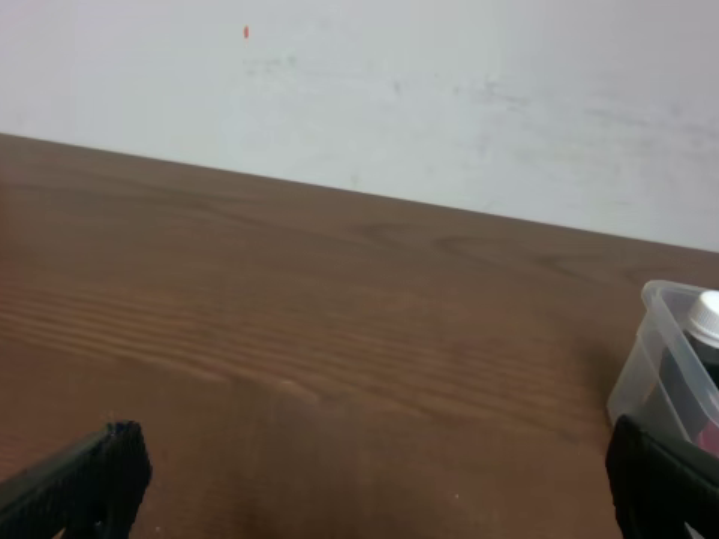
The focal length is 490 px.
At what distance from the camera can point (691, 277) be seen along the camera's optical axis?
0.536m

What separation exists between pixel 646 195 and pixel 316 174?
40.0 centimetres

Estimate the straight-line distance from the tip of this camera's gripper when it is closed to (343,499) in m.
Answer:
0.191

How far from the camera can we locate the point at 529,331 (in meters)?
0.414

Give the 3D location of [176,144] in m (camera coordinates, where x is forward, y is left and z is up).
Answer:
(0.618, 0.232, 0.158)

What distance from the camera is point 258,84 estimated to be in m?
0.565

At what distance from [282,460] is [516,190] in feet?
1.453

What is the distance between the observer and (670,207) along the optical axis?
1.895 ft

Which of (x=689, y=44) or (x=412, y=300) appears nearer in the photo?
(x=412, y=300)

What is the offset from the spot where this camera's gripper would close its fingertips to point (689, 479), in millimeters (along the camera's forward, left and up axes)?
(-29, -45, 5)

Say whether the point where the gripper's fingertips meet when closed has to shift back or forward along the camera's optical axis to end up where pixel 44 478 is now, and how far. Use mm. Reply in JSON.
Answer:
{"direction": "back", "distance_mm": 27}

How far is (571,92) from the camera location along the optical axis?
525mm

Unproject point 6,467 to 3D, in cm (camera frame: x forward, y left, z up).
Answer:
(25.5, 18.5, -10.4)

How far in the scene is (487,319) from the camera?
42.1 centimetres

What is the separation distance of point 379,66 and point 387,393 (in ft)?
1.217

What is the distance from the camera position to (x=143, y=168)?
600mm

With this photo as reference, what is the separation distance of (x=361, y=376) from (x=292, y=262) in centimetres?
15.7

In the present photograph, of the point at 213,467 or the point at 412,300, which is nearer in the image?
the point at 213,467

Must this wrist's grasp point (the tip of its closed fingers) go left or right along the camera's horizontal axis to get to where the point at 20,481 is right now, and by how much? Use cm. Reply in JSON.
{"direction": "left", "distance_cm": 4.8}

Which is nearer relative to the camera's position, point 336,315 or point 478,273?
point 336,315

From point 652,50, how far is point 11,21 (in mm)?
713

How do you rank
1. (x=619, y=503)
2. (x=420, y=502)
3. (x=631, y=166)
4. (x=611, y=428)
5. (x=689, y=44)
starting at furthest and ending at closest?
(x=631, y=166) → (x=689, y=44) → (x=611, y=428) → (x=420, y=502) → (x=619, y=503)

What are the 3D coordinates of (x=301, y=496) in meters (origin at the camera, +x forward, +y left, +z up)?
(0.262, 0.031, -0.122)

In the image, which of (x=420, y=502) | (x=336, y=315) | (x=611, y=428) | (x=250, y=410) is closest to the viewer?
(x=420, y=502)

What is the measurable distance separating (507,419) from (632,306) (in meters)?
0.232

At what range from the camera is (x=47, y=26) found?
1.844 ft

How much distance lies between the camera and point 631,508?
0.256 feet
